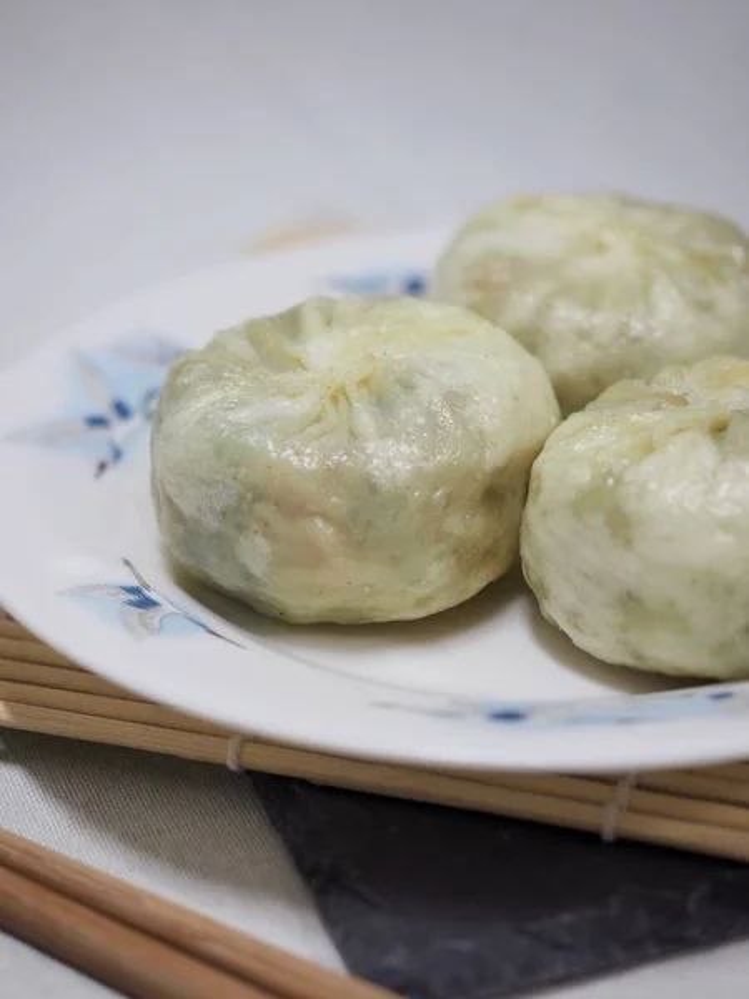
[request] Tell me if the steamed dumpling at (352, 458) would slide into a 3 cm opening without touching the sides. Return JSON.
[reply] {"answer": false}
